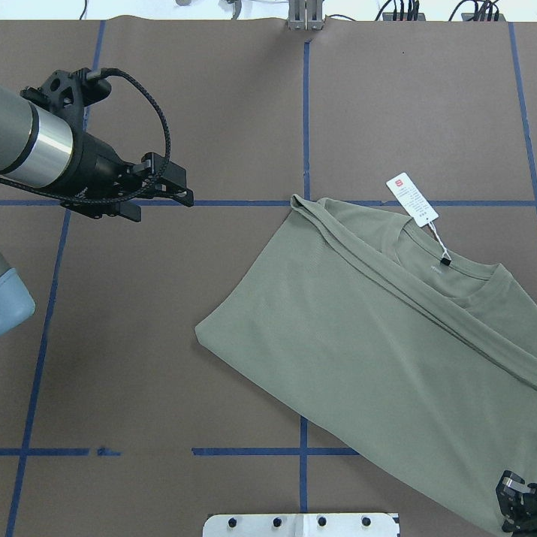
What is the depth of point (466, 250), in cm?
86.8
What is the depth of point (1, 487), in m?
0.73
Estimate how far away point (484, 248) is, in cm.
87.1
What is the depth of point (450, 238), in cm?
87.9
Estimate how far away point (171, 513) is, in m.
0.73
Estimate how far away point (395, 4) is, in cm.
115.3
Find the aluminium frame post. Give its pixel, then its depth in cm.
(304, 13), 99.1 cm
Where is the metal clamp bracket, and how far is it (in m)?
(236, 1), 1.190 m
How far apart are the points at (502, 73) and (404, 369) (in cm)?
60.4
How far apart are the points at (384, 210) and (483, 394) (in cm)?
33.3
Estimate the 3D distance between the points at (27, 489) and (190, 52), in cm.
79.4
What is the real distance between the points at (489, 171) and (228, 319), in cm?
52.0
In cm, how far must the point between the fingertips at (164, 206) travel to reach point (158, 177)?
11.5
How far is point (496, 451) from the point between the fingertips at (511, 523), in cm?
11.6
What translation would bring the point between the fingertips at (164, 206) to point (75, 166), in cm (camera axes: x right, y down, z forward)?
-3.9, -2.1, -16.7
